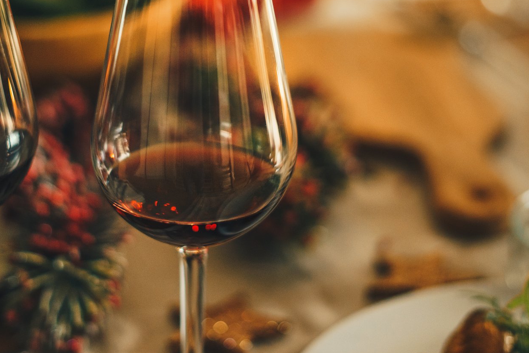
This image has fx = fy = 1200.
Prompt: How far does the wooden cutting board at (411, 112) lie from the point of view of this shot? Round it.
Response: Roughly 33 in from the viewpoint.

